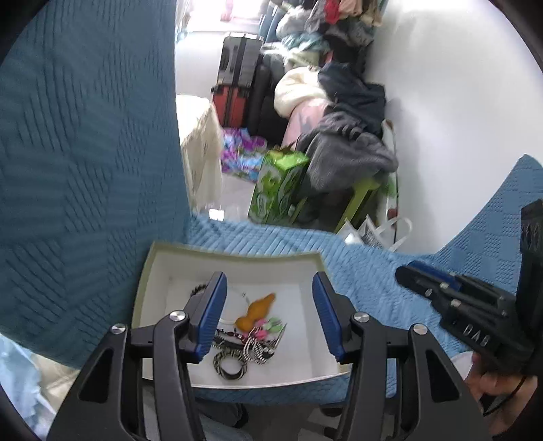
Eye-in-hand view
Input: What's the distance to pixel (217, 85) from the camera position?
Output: 1.186 meters.
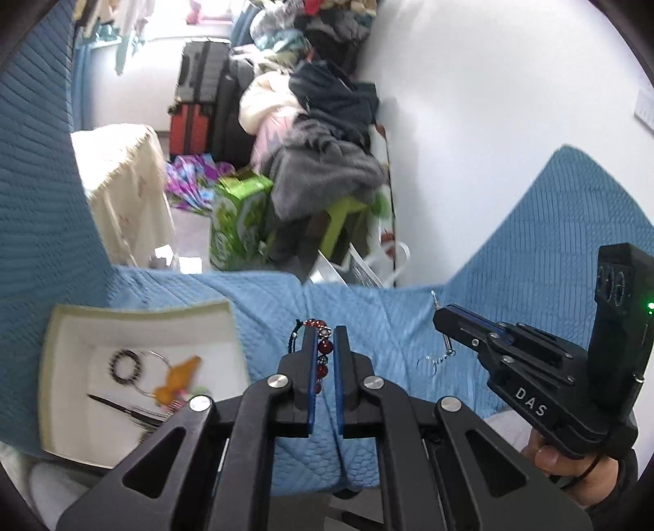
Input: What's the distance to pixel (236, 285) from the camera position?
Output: 0.402 meters.
